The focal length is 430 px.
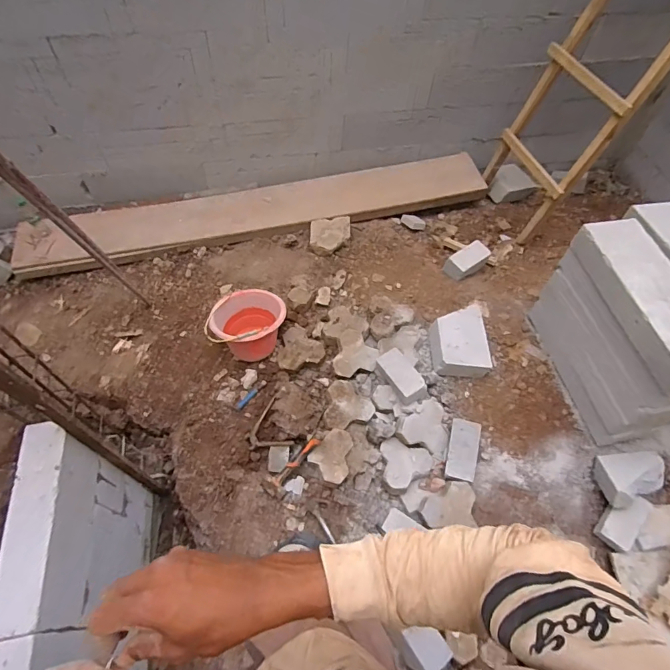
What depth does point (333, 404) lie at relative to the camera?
63.13 inches

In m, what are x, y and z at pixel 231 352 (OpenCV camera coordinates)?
(-0.419, 0.069, 1.749)

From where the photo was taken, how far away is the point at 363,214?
2215mm

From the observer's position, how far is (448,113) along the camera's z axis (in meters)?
2.249

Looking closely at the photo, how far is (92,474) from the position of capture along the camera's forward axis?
3.791 feet

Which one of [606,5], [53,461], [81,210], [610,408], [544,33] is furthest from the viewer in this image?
[81,210]

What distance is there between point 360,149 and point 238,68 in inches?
28.09

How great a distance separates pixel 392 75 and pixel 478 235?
2.876 ft

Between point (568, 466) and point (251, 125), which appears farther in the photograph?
point (251, 125)

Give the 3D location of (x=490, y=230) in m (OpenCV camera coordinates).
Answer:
(0.802, -0.538, 2.216)

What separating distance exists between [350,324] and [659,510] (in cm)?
125.5

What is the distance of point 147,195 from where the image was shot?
2255 mm

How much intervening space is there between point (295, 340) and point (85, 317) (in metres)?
1.008

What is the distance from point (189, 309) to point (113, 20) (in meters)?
1.169

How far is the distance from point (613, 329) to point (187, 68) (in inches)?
77.08

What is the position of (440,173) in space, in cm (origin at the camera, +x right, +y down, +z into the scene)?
(54.4, -83.3, 221.6)

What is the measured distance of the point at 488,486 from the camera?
1.481 m

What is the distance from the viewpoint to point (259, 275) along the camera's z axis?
6.603 ft

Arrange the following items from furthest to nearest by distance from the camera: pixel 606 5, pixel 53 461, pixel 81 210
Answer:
pixel 81 210, pixel 606 5, pixel 53 461

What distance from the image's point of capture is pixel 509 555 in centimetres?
33.5

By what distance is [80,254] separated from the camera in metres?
2.103

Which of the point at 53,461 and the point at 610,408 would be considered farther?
the point at 610,408

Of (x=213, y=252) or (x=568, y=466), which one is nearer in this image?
(x=568, y=466)
